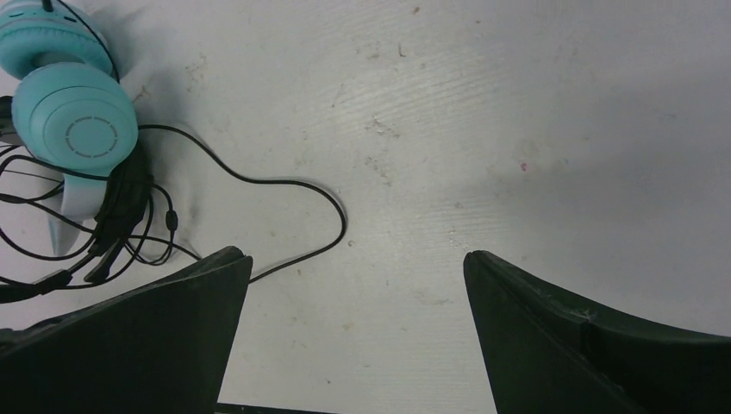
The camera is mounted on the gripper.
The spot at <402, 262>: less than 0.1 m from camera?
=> no
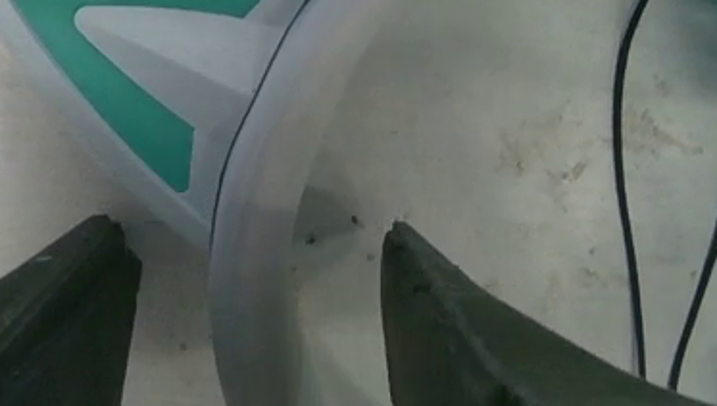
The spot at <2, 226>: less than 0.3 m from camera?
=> yes
